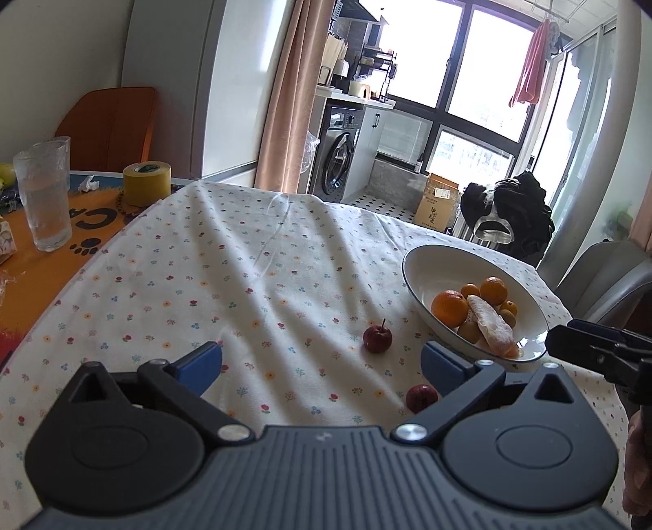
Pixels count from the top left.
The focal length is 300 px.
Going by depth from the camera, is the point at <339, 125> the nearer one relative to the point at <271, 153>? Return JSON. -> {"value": false}
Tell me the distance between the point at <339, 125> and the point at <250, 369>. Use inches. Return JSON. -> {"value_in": 67.6}
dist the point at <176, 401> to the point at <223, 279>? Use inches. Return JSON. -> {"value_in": 9.3}
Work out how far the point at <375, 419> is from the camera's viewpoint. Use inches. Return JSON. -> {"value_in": 8.1}
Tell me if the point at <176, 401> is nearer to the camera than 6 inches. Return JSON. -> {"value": true}
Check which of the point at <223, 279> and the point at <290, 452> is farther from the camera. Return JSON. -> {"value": "point at <223, 279>"}
